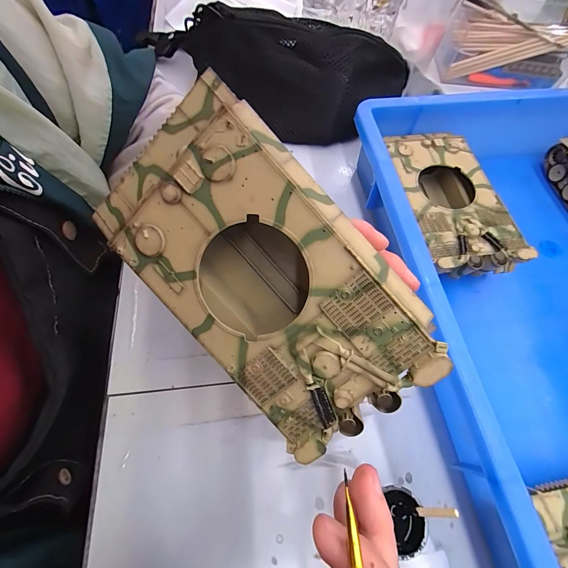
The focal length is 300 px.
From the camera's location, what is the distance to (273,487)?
0.225 metres

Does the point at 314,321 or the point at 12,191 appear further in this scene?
the point at 12,191

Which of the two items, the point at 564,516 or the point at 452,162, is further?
the point at 452,162

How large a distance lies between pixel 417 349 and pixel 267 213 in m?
0.092

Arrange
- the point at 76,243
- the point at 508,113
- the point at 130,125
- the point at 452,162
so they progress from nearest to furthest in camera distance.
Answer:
the point at 76,243 → the point at 130,125 → the point at 452,162 → the point at 508,113

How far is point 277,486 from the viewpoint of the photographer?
0.738 feet

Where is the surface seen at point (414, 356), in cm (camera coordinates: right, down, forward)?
(6.0, 3.3, 13.6)

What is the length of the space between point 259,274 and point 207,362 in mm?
121

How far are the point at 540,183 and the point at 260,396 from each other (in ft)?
1.446

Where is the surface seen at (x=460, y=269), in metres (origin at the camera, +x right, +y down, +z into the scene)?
(0.154, -0.013, 0.259)

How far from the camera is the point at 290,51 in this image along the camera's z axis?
33.7cm

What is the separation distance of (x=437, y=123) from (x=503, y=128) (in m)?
0.094

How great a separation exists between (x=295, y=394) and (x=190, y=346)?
145 mm

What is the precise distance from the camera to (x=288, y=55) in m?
0.340

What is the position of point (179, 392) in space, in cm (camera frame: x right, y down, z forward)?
(-8.8, 9.1, 24.9)

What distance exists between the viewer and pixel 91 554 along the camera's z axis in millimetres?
206

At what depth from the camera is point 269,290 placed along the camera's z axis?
180 mm

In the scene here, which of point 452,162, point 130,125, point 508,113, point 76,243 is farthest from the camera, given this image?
point 508,113

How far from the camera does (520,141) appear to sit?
0.375 meters

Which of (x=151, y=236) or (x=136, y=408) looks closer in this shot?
(x=151, y=236)

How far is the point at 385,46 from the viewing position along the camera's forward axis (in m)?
0.351

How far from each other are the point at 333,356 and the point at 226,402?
0.470ft

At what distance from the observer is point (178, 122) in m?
0.147
